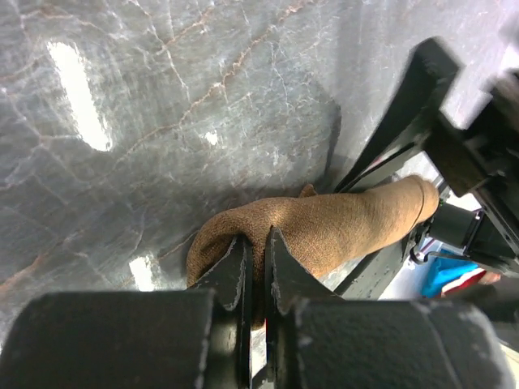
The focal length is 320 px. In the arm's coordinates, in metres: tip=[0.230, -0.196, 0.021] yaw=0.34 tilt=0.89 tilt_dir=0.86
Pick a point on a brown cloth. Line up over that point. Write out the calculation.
Brown cloth: pixel (328, 230)
Spot straight below the gripper: (234, 221)
Offset right in the picture ≈ 0.041 m
Offset up in the picture ≈ -0.011 m
Picture right, in the arm's axes = (cos(yaw), sin(yaw)) = (cos(0.34), sin(0.34)) = (0.943, 0.333)
Picture up, in the arm's axes = (-sin(yaw), cos(yaw)) = (-0.333, 0.943)
Move = offset right * picture right + offset up * picture up = 0.041 * (0.943, 0.333) + (-0.011) * (-0.333, 0.943) = (0.042, 0.003) m
Goal = tip + move = (0.230, -0.196) + (0.042, 0.003) = (0.272, -0.193) m
Length of the move = sqrt(0.042^2 + 0.003^2) = 0.042 m
Already lined up (within 0.02 m)? 0.042 >= 0.02, so no
